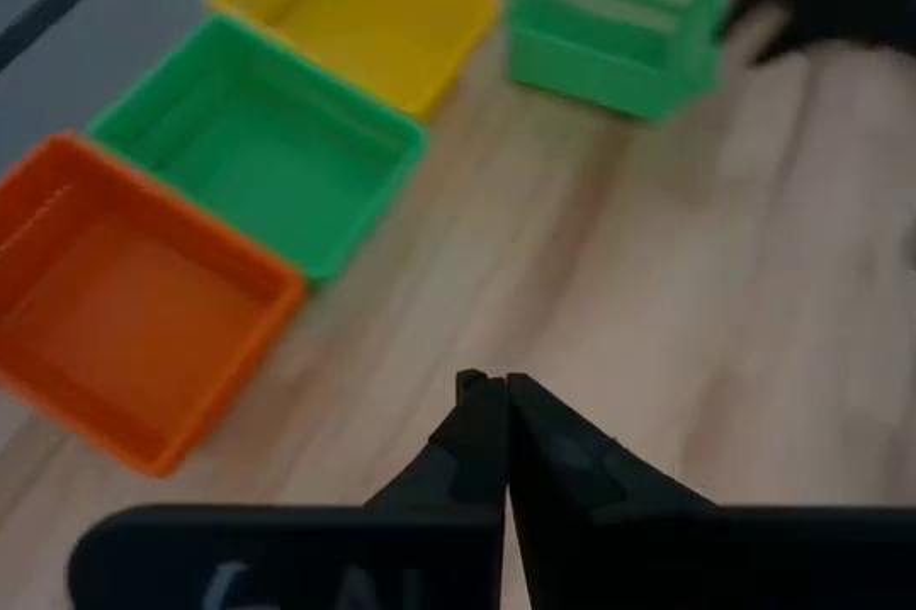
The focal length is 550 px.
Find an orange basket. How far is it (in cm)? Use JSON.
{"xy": [96, 296], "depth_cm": 31.3}
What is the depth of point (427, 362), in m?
0.334
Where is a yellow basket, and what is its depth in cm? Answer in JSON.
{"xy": [395, 43], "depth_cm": 40.3}
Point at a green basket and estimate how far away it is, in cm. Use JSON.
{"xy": [271, 141], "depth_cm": 36.1}
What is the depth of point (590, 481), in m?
0.065
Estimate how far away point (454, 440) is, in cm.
7.6
